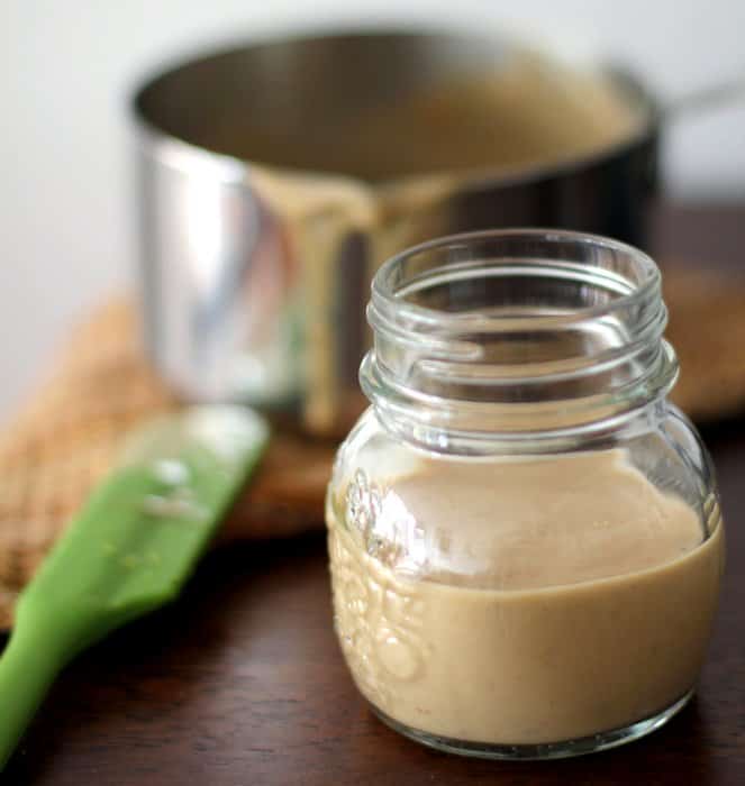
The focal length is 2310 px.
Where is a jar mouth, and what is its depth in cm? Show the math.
Location: (516, 332)
Edge pixels: (374, 339), (664, 326)
Apparent size = √((664 - 374)² + (339 - 326)²) = 290 px
Physical size ≈ 5.5 cm
Depth = focal length · physical size / apparent size = 2310 · 5.5 / 290 = 43.8 cm
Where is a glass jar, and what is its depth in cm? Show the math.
Location: (520, 500)
Edge pixels: (516, 230), (529, 756)
Apparent size = √((529 - 516)² + (756 - 230)²) = 526 px
Physical size ≈ 9.9 cm
Depth = focal length · physical size / apparent size = 2310 · 9.9 / 526 = 43.5 cm
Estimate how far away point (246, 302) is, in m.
0.593
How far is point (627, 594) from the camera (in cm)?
42.6
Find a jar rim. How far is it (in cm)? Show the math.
Location: (517, 234)
Edge pixels: (373, 279), (659, 270)
Apparent size = √((659 - 373)² + (279 - 270)²) = 286 px
Physical size ≈ 5.5 cm
Depth = focal length · physical size / apparent size = 2310 · 5.5 / 286 = 44.4 cm
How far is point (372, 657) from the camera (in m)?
0.447
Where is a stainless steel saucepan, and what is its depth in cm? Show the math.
Location: (354, 190)
Edge pixels: (143, 275), (633, 82)
Apparent size = √((633 - 143)² + (275 - 82)²) = 527 px
Physical size ≈ 13.9 cm
Depth = focal length · physical size / apparent size = 2310 · 13.9 / 527 = 60.9 cm
